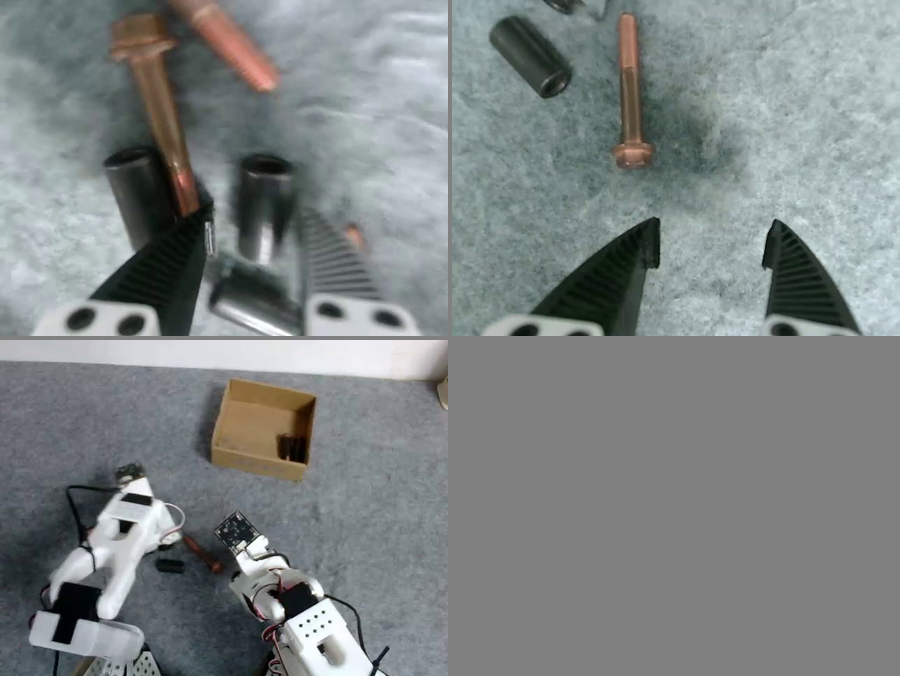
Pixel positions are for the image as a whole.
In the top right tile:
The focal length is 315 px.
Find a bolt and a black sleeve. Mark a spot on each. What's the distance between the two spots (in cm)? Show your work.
Bolt: at (628, 92), depth ≈ 14.7 cm
Black sleeve: at (530, 45), depth ≈ 14.2 cm
Gap across the image ≈ 4.7 cm
Depth gap = 14.7 - 14.2 = 0.5 cm
Distance = √(gap across the image² + depth gap²) = √(4.7² + 0.5²) = 4.7 cm
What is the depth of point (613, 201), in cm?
15.1
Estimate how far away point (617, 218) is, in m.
0.151
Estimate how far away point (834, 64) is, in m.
0.166
